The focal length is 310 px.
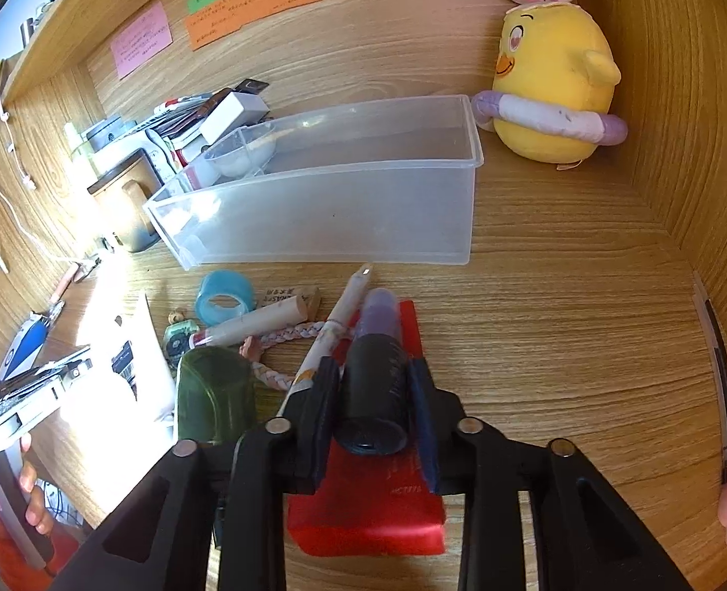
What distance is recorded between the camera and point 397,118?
26.5cm

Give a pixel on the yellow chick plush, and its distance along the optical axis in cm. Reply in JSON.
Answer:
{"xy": [552, 82], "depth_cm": 17.2}

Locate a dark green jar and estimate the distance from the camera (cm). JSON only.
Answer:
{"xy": [215, 395], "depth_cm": 12.2}

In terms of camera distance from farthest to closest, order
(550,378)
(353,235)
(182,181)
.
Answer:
1. (182,181)
2. (353,235)
3. (550,378)

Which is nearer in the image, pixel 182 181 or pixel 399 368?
pixel 399 368

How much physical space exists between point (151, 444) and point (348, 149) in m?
0.314

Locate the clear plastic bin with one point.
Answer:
[336, 218]

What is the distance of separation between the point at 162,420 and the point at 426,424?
153mm

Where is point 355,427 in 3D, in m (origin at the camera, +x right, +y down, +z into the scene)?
(-0.003, 0.041, 0.092)

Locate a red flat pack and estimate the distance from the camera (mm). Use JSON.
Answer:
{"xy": [376, 500], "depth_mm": 90}

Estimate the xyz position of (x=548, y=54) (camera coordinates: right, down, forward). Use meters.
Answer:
(0.150, -0.197, 0.162)

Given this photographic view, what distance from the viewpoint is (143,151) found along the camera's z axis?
0.291 m

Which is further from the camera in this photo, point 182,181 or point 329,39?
point 329,39

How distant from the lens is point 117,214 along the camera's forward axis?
0.279 m

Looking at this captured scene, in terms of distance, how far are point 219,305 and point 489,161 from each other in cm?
28.2

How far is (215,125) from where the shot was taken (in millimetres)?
327

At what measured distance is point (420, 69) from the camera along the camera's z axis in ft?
1.019

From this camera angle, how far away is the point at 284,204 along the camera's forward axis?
0.186 meters

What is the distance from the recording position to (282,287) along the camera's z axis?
0.712ft

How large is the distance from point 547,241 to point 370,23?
330 mm

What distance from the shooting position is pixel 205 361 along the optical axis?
0.435 ft
